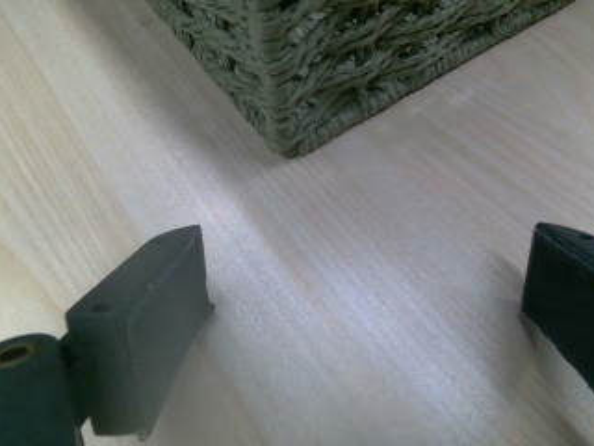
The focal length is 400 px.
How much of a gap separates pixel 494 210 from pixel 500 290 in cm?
2.3

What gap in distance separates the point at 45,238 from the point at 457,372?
11.2 cm

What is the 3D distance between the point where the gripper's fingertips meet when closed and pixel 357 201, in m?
0.012

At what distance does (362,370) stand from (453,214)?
0.048 m

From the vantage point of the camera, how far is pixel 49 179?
0.125 metres

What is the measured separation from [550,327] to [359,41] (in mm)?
83

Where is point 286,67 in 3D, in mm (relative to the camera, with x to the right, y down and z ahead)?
(-2, -38, 99)

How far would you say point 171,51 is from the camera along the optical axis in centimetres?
14.9

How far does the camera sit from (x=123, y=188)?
121 mm

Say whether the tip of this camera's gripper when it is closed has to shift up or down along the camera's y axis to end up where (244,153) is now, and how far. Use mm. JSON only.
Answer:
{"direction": "up", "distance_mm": 27}

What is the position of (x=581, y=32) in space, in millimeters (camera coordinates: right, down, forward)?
(103, -69, 136)

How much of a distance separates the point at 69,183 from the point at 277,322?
0.249 ft

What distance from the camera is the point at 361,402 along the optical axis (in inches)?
3.44

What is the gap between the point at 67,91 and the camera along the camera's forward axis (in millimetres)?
143

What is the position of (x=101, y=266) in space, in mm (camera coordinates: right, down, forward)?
(-51, 11, 109)

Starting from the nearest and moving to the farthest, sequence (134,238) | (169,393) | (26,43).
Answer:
(169,393)
(134,238)
(26,43)

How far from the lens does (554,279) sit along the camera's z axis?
0.074 m

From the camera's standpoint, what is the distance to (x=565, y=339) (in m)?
0.072

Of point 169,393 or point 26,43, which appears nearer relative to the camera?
point 169,393

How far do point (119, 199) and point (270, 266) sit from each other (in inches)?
1.93

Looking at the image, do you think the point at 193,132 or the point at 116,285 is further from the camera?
the point at 193,132

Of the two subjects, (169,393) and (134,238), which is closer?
(169,393)

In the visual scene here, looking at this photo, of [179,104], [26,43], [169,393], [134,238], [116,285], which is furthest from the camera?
[26,43]

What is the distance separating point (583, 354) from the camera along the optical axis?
6.7cm

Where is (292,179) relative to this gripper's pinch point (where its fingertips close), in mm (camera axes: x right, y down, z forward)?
(-19, -19, 6)

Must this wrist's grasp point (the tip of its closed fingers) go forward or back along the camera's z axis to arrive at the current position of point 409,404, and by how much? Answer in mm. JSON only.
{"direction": "back", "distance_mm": 25}

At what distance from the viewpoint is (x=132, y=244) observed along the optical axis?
0.112m
